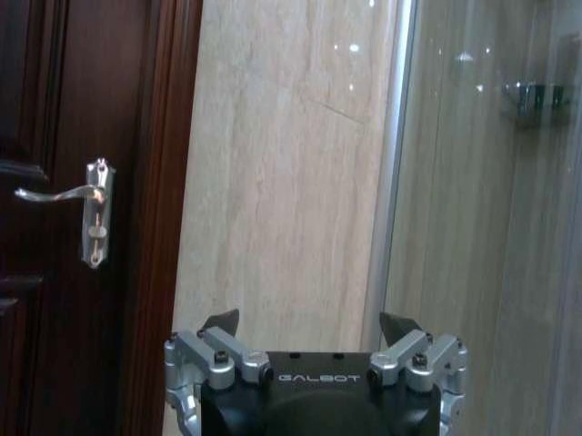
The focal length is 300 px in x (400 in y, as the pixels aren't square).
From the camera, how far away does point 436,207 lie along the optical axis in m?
0.685

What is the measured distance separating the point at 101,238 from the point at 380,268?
615mm

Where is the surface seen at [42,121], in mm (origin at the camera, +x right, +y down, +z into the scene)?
(-417, -120, 482)

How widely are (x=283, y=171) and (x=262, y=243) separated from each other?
0.122m

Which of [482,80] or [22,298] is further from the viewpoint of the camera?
[482,80]

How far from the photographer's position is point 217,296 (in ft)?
1.842

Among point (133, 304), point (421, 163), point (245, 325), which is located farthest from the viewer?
point (421, 163)

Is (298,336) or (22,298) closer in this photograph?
(22,298)

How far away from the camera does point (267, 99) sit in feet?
1.956

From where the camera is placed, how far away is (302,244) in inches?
26.02

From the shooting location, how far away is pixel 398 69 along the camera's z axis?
782 millimetres

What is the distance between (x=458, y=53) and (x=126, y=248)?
30.91 inches

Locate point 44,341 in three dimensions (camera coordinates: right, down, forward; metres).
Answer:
(-0.431, 0.157, 0.500)

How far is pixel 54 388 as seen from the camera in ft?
1.678

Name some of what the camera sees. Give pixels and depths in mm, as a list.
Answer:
- door handle (65, 195): 463 mm

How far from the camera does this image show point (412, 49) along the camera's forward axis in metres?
0.776

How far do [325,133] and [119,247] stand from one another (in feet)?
1.500

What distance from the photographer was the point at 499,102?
0.607 meters
